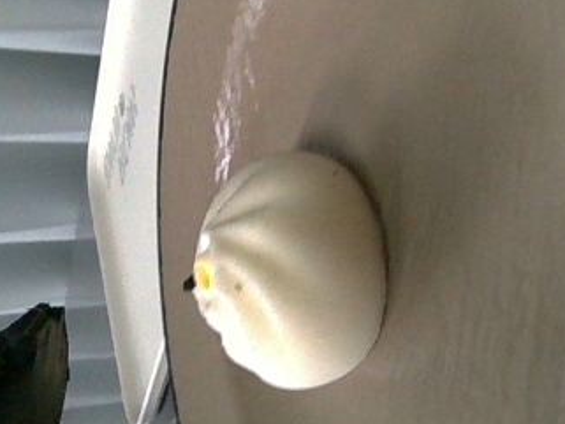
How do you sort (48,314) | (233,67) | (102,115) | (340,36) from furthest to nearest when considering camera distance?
(102,115), (233,67), (340,36), (48,314)

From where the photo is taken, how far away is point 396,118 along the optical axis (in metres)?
0.159

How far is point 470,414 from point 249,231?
0.199ft

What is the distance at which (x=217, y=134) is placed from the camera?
232 millimetres

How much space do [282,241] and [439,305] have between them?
36mm

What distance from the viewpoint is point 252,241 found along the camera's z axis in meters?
0.160

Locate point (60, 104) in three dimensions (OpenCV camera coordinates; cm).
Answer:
(-21.6, -10.5, 67.5)

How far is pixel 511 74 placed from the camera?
122mm

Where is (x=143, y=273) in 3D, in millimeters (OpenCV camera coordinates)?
(-99, 43, 500)

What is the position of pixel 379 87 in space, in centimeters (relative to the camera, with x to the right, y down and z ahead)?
(2.3, -3.0, 16.4)

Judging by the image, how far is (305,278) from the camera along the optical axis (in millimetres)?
155

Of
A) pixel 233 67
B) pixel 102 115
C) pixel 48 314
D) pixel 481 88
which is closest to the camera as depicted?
pixel 48 314

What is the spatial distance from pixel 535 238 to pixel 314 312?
55mm

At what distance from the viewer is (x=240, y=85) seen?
0.722 ft

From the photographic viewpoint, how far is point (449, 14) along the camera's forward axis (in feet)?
0.450

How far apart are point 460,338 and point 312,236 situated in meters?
0.038

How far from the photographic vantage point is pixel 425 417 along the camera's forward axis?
0.503 ft

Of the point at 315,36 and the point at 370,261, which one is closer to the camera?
the point at 370,261

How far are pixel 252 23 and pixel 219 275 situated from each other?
85 millimetres

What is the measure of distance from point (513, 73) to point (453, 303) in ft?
0.160

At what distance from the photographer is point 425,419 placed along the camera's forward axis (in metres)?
0.153

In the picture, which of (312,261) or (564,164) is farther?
(312,261)
